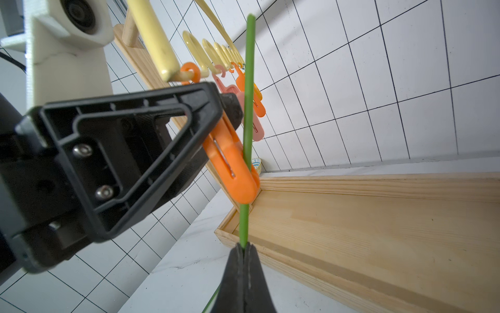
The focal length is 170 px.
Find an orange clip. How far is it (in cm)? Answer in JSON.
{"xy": [230, 162], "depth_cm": 8.5}
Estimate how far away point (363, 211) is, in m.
0.378
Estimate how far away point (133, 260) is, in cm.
64.9
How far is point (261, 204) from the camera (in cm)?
58.7
